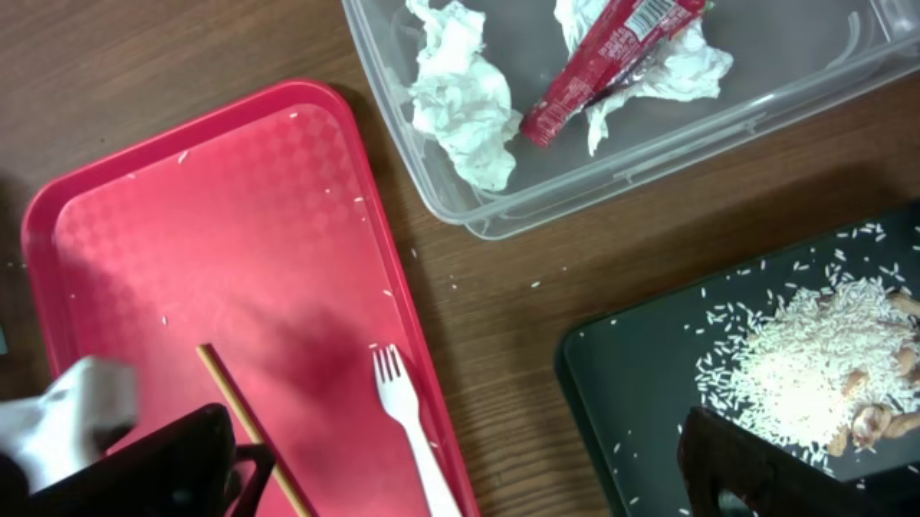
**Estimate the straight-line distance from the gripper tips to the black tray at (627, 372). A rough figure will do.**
Approx. 0.25m.

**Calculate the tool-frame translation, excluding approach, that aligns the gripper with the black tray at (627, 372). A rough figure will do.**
Right: 0.11m, then down: 0.13m.

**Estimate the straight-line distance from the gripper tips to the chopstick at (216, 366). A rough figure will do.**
Approx. 0.31m.

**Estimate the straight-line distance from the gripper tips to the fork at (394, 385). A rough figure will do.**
Approx. 0.25m.

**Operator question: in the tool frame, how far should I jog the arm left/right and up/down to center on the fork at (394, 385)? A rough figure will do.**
Left: 0.04m, then down: 0.15m.

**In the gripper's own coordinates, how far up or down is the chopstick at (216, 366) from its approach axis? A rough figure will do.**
Down: 0.15m.

